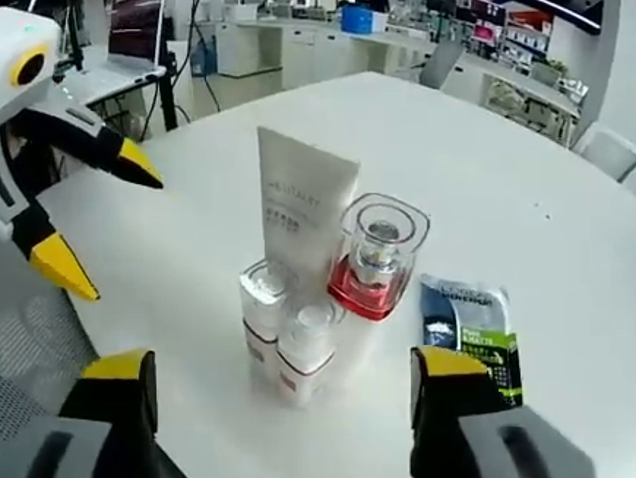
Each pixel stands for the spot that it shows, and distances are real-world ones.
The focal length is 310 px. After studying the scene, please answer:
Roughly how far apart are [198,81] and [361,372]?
3.768 m

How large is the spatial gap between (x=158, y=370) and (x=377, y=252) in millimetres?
211

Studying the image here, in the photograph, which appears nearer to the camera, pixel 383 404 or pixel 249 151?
pixel 383 404

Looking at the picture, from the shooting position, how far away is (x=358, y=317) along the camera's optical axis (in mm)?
156

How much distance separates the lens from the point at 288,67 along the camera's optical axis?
273.2 cm

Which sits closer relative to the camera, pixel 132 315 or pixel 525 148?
pixel 132 315

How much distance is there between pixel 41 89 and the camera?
12.4 centimetres

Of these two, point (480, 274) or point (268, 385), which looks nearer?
point (268, 385)

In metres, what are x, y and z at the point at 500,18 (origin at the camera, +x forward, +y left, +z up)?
(3.000, -2.774, 3.057)

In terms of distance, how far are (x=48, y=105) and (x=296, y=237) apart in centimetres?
19.7

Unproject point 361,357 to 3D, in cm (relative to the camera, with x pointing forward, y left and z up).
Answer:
(18.9, -3.0, -7.7)

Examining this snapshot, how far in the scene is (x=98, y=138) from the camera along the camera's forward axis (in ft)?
0.580

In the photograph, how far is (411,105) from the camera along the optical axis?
0.771 metres

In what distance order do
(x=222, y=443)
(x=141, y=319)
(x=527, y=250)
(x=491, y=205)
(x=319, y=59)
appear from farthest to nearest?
(x=319, y=59)
(x=491, y=205)
(x=527, y=250)
(x=141, y=319)
(x=222, y=443)

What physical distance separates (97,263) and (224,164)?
0.256 metres

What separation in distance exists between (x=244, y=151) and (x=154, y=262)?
0.891 feet

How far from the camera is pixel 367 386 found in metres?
0.235

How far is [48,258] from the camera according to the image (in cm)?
11.9

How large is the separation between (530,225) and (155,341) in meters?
0.534

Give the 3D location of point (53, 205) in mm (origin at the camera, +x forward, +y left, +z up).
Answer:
(356, 420, 46)

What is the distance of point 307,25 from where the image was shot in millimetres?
2451

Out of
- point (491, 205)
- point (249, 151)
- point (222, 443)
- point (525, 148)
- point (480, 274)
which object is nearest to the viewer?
point (222, 443)

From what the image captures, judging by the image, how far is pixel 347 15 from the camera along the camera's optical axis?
2197 mm
